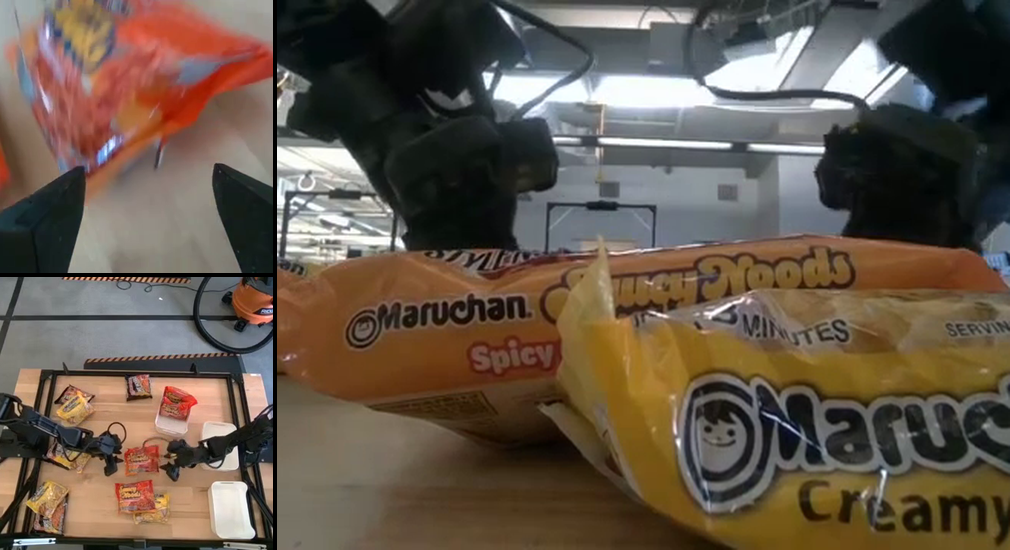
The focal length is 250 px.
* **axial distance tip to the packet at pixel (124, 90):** 2 centimetres.
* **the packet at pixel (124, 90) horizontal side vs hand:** Left.
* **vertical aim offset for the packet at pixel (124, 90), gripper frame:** 3 centimetres up.
